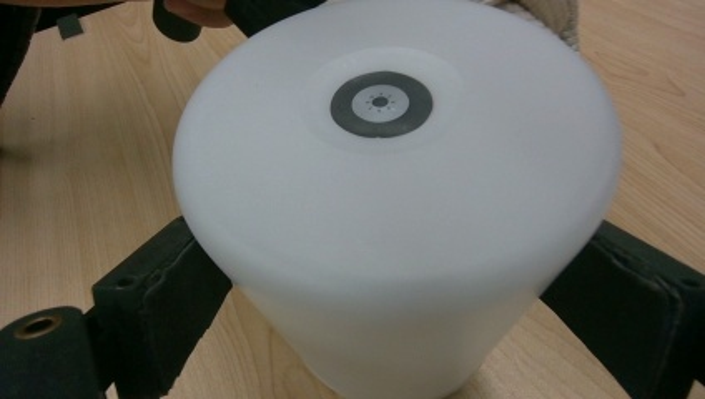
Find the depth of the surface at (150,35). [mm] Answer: 342 millimetres.
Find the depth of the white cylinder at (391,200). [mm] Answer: 56 millimetres.
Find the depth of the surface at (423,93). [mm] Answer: 67 millimetres.
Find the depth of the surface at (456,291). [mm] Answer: 50 millimetres.
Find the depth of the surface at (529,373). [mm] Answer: 144 millimetres.
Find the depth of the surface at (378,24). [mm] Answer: 79 millimetres.
